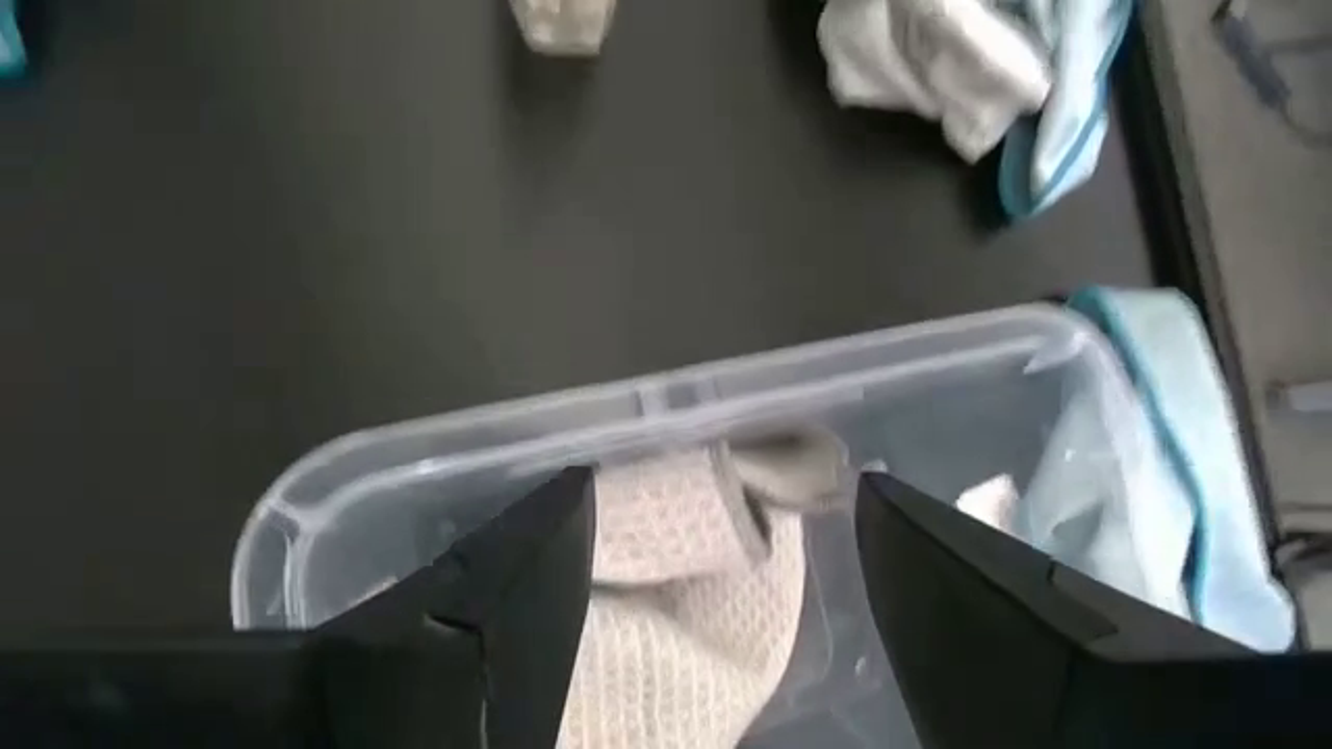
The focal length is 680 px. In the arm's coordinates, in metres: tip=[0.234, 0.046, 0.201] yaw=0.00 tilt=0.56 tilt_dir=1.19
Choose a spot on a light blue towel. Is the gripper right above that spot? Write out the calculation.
Light blue towel: at (1149, 321)
Going straight down, the gripper lands at: (592, 485)
Gap right in the picture ≈ 0.288 m
Gap up in the picture ≈ 0.086 m
Picture right, in the arm's axes = (cos(yaw), sin(yaw)) = (cos(0.00), sin(0.00)) = (1.000, 0.000)
Picture up, in the arm's axes = (-sin(yaw), cos(yaw)) = (0.000, 1.000)
Move = gap right * picture right + gap up * picture up = 0.288 * (1.000, 0.000) + 0.086 * (0.000, 1.000) = (0.288, 0.086) m
Target = tip + move = (0.234, 0.046) + (0.288, 0.086) = (0.522, 0.132) m
Length of the move = sqrt(0.288^2 + 0.086^2) = 0.301 m
Lined up (within 0.02 m)? 0.301 >= 0.02, so no
